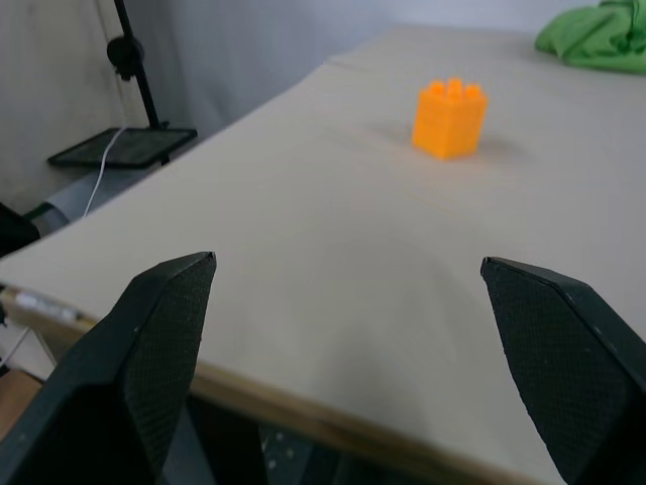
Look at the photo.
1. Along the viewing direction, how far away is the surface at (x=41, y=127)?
30.3 in
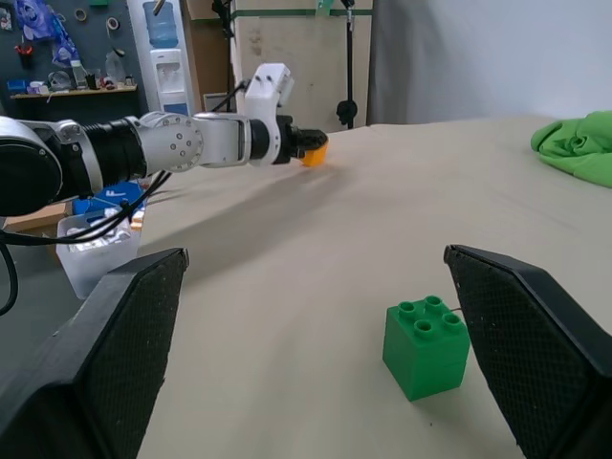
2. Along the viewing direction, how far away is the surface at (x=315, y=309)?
10.2 in
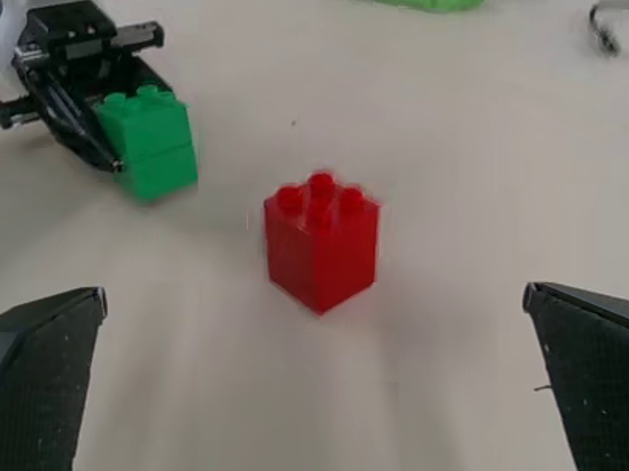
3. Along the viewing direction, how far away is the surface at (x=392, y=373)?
7.9 in
